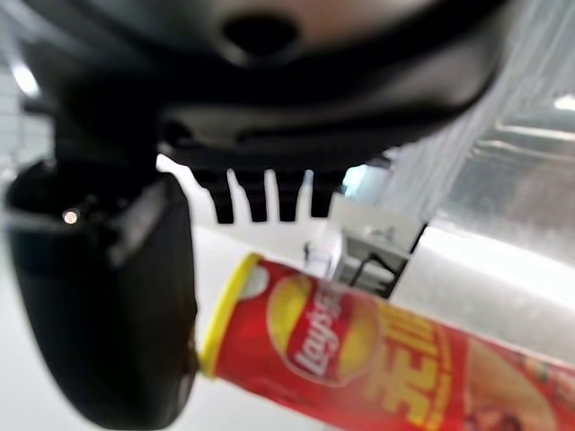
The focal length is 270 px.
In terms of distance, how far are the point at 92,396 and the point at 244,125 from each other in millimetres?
71

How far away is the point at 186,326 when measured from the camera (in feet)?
0.261

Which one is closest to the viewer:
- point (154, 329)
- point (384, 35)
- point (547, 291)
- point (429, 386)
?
point (384, 35)

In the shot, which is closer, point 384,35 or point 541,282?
point 384,35

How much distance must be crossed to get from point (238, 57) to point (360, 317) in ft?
0.366

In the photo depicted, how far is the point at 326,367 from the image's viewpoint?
0.367 ft

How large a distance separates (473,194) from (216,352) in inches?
16.25

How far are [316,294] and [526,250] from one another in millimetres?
260

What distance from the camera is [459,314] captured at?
1.103ft

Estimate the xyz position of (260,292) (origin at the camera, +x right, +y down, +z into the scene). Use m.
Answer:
(-0.012, 0.031, 0.124)

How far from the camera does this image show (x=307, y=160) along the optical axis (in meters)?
0.064

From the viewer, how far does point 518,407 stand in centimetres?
10.8

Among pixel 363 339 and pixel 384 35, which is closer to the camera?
pixel 384 35

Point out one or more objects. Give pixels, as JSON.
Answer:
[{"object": "can", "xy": [377, 360]}]

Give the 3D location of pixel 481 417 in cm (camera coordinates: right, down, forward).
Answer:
(7.7, 7.7, 10.7)

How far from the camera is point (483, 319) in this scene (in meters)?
0.295

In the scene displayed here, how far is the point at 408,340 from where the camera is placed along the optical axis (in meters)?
0.118

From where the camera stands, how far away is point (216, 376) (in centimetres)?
12.0
